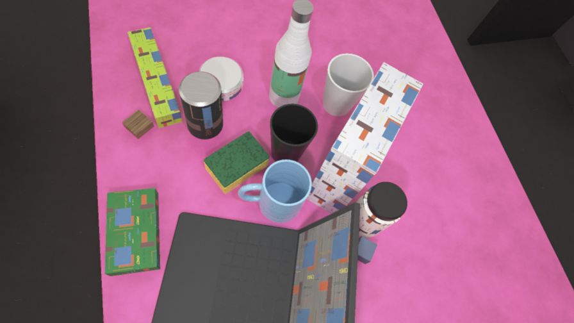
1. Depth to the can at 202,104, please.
580 millimeters
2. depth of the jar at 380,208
548 millimeters
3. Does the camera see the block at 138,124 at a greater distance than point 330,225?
yes
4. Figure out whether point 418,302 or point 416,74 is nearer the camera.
point 418,302
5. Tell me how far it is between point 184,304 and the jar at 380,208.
326 millimeters
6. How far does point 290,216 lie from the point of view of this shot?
619 millimeters
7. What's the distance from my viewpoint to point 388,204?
552 millimeters
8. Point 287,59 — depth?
606 millimeters
